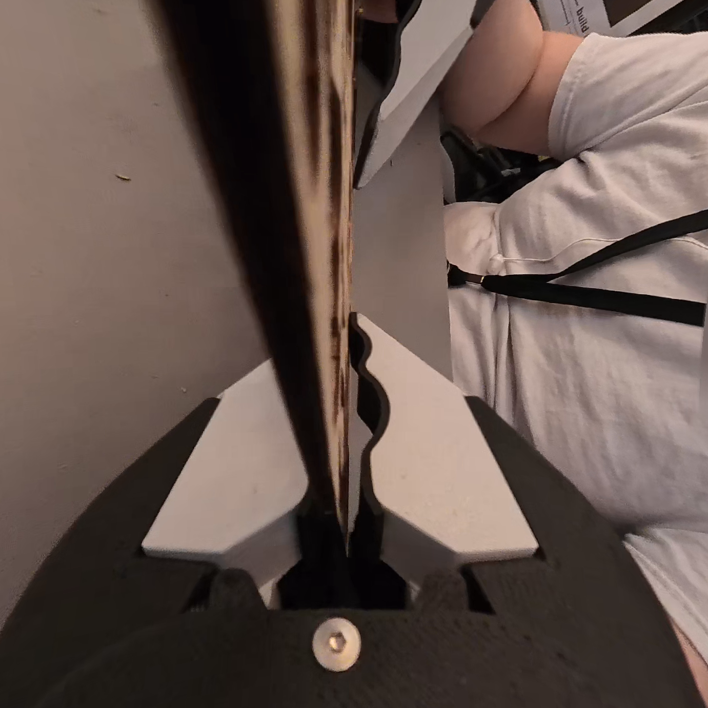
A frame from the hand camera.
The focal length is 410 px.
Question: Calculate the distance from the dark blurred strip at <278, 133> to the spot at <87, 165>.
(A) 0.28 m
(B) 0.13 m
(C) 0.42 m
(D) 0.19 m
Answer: (B)

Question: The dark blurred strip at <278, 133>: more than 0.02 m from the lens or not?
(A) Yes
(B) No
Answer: (A)

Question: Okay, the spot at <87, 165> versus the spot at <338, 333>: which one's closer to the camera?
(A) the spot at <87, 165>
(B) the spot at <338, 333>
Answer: (B)

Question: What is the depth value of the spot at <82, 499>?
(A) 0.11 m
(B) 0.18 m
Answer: (A)

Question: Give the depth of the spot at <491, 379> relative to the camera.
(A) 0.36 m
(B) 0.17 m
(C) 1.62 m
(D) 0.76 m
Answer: (A)

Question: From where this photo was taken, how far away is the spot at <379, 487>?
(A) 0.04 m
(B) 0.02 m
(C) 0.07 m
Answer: (C)

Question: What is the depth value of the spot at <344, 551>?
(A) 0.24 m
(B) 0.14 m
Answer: (B)

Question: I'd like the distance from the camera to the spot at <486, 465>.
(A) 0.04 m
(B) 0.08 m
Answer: (B)

